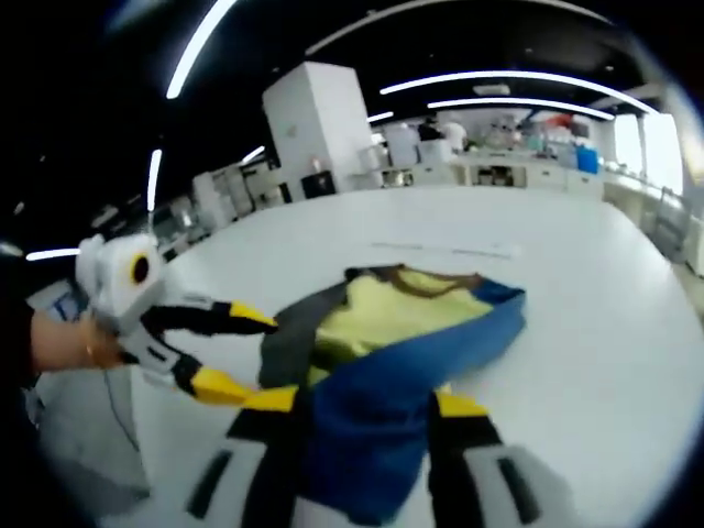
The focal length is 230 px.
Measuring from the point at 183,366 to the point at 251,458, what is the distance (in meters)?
0.116

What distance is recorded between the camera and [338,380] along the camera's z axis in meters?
0.142

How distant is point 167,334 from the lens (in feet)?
1.213

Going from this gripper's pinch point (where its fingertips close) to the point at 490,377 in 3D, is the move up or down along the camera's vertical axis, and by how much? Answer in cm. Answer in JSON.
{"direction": "down", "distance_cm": 2.5}

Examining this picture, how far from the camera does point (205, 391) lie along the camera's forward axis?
0.116m

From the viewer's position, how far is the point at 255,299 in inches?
15.71

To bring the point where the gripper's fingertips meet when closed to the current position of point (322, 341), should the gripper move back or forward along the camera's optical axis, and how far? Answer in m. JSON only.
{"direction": "forward", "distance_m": 0.061}

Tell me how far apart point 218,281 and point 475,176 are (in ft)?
16.199

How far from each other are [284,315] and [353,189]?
2840 millimetres

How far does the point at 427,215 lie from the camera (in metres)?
0.577

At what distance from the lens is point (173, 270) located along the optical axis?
37.01 inches

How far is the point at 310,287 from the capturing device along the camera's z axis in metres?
0.388

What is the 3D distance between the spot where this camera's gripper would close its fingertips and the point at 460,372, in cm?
6.7

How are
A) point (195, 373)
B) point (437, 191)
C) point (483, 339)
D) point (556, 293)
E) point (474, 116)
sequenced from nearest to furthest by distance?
point (195, 373), point (483, 339), point (556, 293), point (437, 191), point (474, 116)

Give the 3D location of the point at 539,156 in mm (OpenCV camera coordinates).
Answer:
(3984, -2885, 3368)

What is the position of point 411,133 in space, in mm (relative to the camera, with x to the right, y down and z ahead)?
(532, -1585, 1979)

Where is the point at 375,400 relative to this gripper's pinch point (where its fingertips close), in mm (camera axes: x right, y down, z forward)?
(-2, 18, 7)

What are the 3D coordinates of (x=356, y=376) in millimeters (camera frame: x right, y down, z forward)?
(-2, 58, 140)

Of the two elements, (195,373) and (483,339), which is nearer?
(195,373)

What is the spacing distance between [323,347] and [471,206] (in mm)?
594

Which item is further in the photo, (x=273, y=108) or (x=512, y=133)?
(x=512, y=133)

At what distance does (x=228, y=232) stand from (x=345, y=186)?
1836 mm

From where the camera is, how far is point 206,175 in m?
4.475

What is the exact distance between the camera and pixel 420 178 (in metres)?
2.133

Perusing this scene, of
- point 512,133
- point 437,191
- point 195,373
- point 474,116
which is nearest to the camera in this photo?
point 195,373

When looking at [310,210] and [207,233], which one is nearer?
[310,210]

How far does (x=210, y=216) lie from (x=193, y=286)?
5.670m
